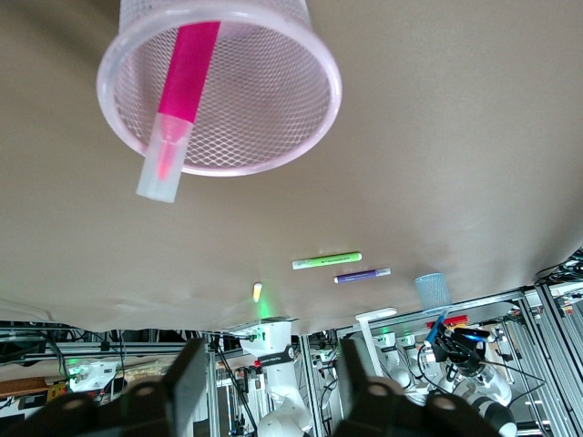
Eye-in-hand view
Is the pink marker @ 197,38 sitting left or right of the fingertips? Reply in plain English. To bring the tool in line with the pink marker @ 197,38, nudge it left.
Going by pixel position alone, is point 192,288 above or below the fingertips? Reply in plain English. Point 192,288 appears above the fingertips in the image.
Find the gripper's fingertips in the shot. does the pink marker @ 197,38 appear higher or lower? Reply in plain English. The pink marker @ 197,38 is higher in the shot.
